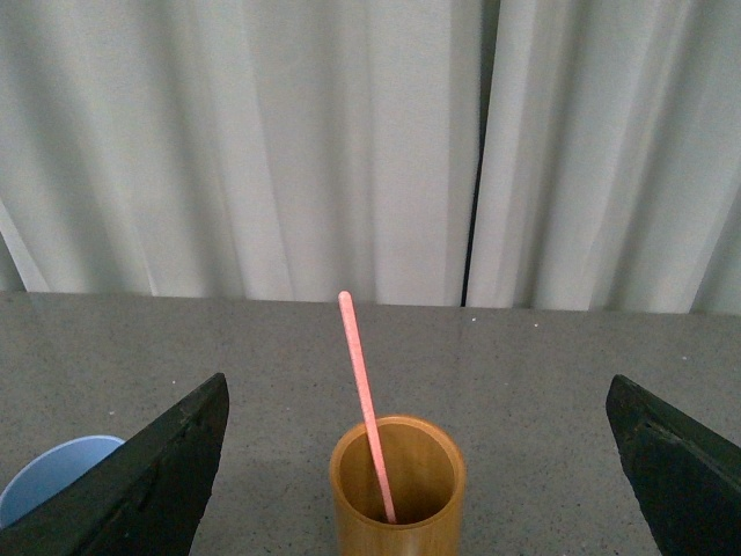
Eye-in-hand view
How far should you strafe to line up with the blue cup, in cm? 21.9 centimeters left
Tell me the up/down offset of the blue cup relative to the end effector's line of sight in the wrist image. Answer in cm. 19.2 centimeters down
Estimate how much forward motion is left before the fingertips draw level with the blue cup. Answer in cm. 12.9 centimeters
